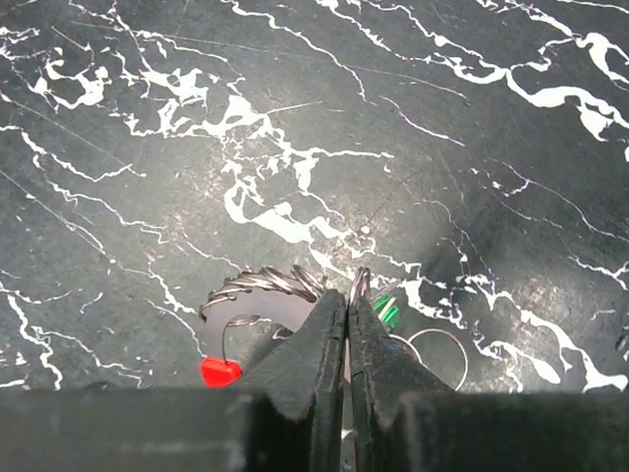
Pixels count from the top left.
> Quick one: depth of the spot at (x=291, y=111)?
27.4 cm
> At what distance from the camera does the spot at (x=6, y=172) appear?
27.3 cm
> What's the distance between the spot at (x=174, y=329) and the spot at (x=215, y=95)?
12.8 cm
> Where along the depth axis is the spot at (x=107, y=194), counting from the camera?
26.6 cm
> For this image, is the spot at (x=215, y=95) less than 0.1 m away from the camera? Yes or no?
no
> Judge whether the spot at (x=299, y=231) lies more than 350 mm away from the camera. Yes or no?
no
